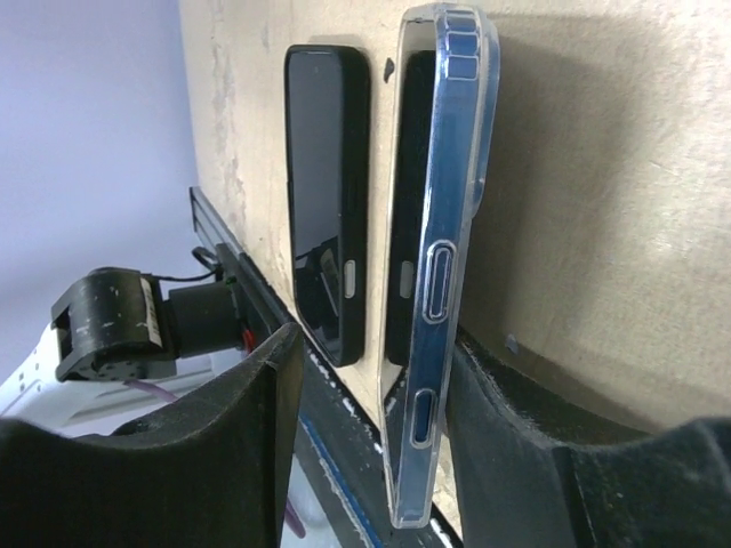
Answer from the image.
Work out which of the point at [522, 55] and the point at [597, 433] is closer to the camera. Closer: the point at [597, 433]
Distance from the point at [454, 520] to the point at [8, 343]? Looks like 67.4 cm.
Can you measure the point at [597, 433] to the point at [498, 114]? I get 9.5 cm.
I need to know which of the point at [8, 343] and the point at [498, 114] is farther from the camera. The point at [8, 343] is the more distant one.
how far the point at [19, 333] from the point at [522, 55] Around 73.1 cm.
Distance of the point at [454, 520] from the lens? Somewhere near 19.4 cm.
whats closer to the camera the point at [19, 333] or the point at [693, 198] That's the point at [693, 198].
